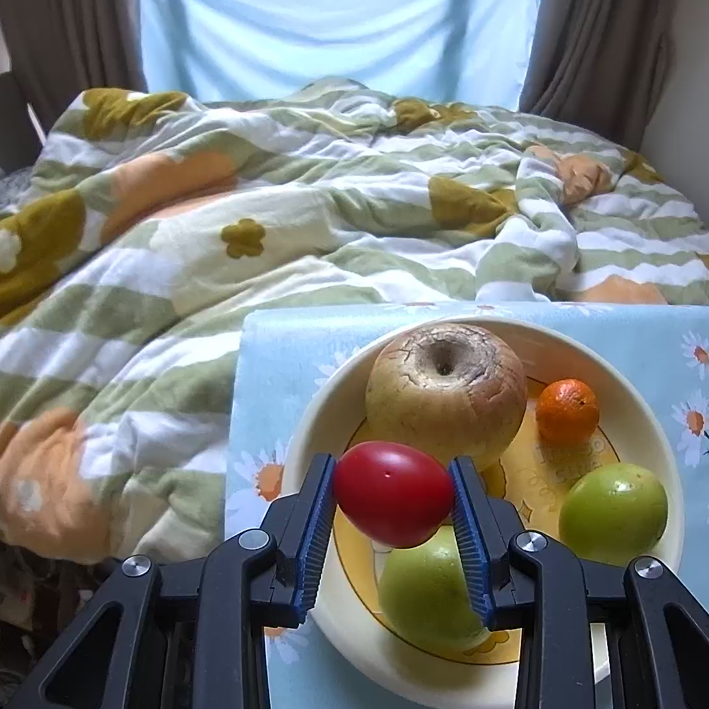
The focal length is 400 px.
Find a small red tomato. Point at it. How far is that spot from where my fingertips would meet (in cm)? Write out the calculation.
Where the fingertips would meet: pixel (393, 467), depth ≈ 13.1 cm
Small red tomato: pixel (394, 492), depth ≈ 10.0 cm
Ahead = object depth - fingertip depth = 10.0 - 13.1 = -3.1 cm
Right of the fingertips ≈ 0.0 cm
Down from the fingertips ≈ -0.1 cm
Distance = √(ahead² + right² + down²) = √((-3.1)² + 0.0² + (-0.1)²) = 3.1 cm
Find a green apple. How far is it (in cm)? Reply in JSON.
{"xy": [614, 512], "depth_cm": 14.1}
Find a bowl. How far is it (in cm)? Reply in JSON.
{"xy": [477, 680], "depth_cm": 12.8}
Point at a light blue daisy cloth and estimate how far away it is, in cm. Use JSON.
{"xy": [286, 355], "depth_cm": 24.1}
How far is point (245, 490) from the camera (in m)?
0.188
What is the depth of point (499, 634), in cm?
15.0
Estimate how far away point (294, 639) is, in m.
0.148
